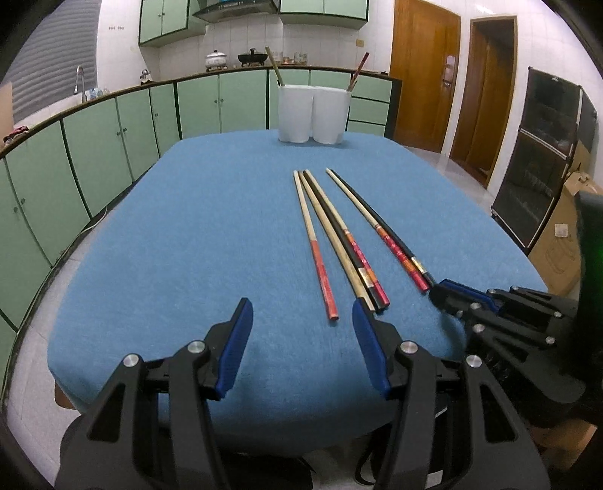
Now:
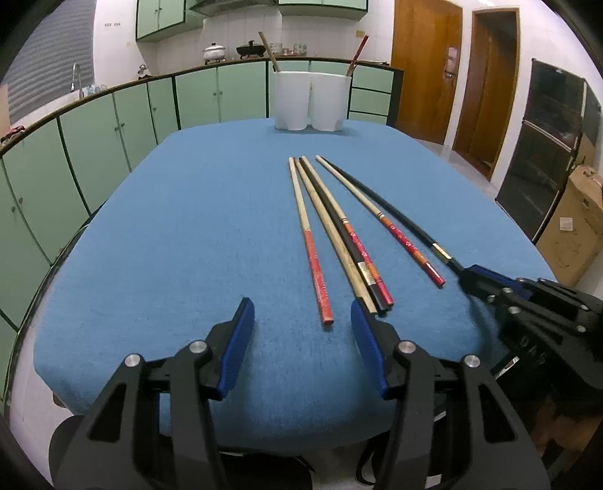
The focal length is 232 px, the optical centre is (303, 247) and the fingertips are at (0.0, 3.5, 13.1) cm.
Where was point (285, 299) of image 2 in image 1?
[296, 298]
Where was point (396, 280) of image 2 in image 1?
[392, 284]
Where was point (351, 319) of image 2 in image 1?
[352, 318]
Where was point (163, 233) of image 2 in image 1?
[177, 239]
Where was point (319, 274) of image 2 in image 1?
[325, 278]
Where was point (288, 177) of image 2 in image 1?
[294, 189]
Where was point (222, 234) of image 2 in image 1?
[234, 241]
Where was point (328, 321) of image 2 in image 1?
[334, 317]
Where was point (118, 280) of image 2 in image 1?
[136, 282]
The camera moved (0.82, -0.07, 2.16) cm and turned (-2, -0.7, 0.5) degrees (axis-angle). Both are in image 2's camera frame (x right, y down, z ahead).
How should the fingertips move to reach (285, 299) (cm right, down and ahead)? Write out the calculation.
Match in image 1: (296, 298)
Lens distortion: small
Without the rotation = (296, 298) rotated by (2, 0.7, -0.5) degrees = (299, 290)
Shift in x = 299 - 285 = 14 px
Pixels from centre = 299 - 303 = -4 px
Depth = (focal length * move right - pixels from centre * move ahead) / shift = (232 * 0.82 - (-4) * 2.16) / 14 = (190.24 - (-8.64)) / 14 = 198.88 / 14 = 14.2 cm
Right of the camera = (x - centre x) * depth / focal length = (285 - 303) * 14.2 / 232 = -1.1 cm
Down from the camera = (y - centre y) * depth / focal length = (299 - 247) * 14.2 / 232 = 3.2 cm
Offset = (right, down, depth) - fingertips = (-1.1, 3.2, 14.2) - (0.0, 3.5, 13.1) = (-1.1, -0.3, 1.1) cm
Between the fingers? maybe
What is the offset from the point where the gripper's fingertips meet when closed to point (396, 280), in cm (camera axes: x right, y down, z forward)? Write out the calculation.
Match in image 1: (392, 284)
Lens distortion: small
Without the rotation = (392, 284) rotated by (2, 0.7, -0.5) degrees = (395, 275)
Shift in y = 275 - 280 = -5 px, too small to triangulate
Depth ≈ 15.4 cm
Right of the camera ≈ 6.6 cm
Down from the camera ≈ 2.4 cm
Offset = (right, down, depth) - fingertips = (6.6, 2.4, 15.4) - (0.0, 3.5, 13.1) = (6.6, -1.1, 2.3) cm
Between the fingers? no
